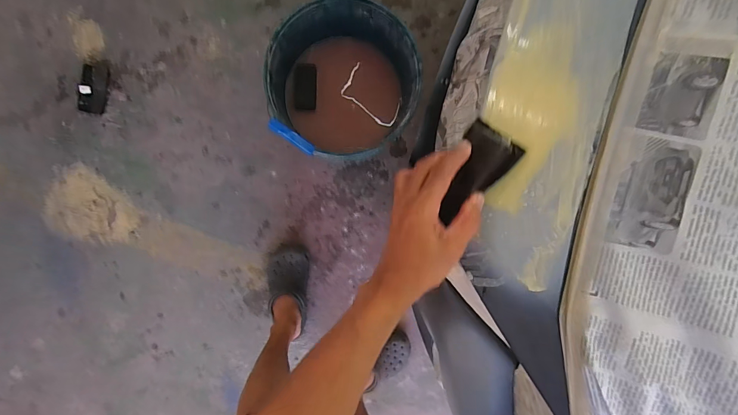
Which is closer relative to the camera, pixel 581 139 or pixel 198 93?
pixel 581 139

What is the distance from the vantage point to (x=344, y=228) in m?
1.041

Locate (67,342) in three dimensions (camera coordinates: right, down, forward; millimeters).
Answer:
(-873, 392, 1028)

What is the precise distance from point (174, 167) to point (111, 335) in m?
0.533

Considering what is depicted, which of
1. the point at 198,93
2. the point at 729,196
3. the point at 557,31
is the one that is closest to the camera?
the point at 729,196

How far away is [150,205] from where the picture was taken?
3.345 ft

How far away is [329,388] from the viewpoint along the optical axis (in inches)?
11.75

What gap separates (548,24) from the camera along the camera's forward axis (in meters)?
0.365

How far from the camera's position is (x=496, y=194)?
375mm

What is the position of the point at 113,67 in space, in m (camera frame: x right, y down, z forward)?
(-0.725, -0.398, 1.012)

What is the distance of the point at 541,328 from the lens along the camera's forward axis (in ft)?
1.195

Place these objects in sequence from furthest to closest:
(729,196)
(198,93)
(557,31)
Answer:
(198,93), (557,31), (729,196)

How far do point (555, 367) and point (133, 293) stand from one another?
1132mm

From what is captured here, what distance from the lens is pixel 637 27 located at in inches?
12.65

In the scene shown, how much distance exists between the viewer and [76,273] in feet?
3.414

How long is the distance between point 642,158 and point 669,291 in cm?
11.4

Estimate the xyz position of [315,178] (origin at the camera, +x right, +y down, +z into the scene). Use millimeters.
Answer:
(-155, -82, 1030)

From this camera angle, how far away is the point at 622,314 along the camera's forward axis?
0.314m

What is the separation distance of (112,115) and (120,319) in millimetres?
595

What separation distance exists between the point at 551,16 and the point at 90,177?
1.169 m

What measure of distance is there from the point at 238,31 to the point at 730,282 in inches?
44.76

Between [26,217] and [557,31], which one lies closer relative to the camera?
[557,31]
